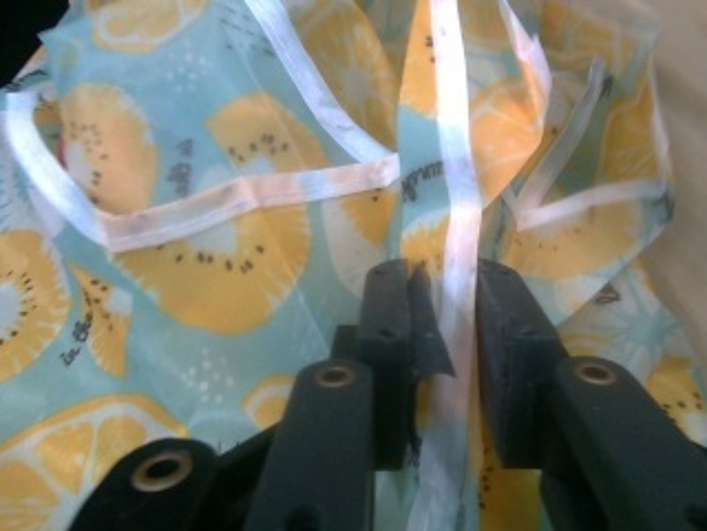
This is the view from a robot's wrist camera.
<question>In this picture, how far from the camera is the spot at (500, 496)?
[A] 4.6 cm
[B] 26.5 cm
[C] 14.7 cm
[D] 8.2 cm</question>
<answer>[D] 8.2 cm</answer>
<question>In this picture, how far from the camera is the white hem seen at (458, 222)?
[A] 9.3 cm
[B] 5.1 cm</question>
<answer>[A] 9.3 cm</answer>
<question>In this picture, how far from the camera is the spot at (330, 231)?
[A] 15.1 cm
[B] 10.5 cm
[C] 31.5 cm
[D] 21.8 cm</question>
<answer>[A] 15.1 cm</answer>
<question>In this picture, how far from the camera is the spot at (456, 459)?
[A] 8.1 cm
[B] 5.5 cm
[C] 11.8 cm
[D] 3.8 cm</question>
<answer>[A] 8.1 cm</answer>
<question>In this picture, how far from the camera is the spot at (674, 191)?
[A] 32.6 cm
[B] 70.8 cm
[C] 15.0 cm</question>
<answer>[C] 15.0 cm</answer>
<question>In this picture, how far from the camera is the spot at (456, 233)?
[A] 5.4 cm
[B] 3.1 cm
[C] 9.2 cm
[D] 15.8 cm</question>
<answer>[C] 9.2 cm</answer>
